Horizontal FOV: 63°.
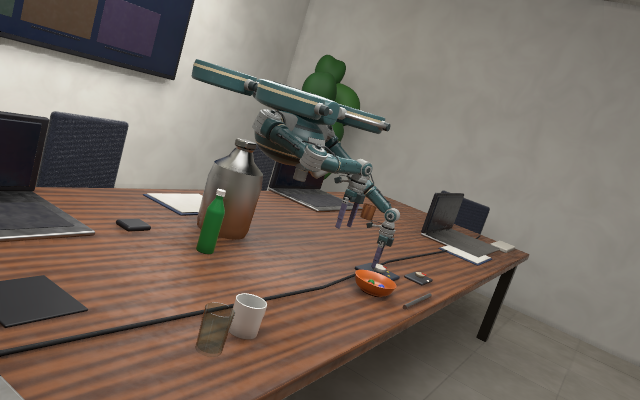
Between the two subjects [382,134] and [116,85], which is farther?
[382,134]

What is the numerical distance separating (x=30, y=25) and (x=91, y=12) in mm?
491

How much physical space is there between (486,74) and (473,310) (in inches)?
93.30

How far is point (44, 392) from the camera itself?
97.0 centimetres

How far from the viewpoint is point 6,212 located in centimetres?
167.0

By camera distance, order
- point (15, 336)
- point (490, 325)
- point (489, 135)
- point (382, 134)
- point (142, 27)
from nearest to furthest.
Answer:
point (15, 336) < point (490, 325) < point (142, 27) < point (489, 135) < point (382, 134)

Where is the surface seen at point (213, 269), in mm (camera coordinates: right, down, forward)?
(-364, 238, 1796)

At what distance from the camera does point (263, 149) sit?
6.744ft

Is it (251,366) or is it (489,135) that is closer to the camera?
(251,366)

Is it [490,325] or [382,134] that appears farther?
[382,134]

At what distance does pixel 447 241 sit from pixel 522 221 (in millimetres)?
2083

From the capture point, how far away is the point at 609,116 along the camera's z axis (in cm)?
478.0

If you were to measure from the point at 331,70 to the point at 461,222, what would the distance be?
211.6 centimetres

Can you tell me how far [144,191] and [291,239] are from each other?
726 millimetres

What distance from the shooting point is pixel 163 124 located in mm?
5258

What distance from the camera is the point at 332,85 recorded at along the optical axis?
535.7 cm

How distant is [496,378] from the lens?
349.9 centimetres

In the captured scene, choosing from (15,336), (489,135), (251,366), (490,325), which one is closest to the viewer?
(15,336)

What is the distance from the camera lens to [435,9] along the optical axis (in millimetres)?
5618

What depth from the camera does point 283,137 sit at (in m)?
1.849

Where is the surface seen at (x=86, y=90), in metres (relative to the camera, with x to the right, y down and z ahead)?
(-1.978, -0.927, 4.450)

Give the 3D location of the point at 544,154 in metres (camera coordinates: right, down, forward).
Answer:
(2.165, -0.439, 5.066)

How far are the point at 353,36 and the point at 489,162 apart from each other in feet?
7.136
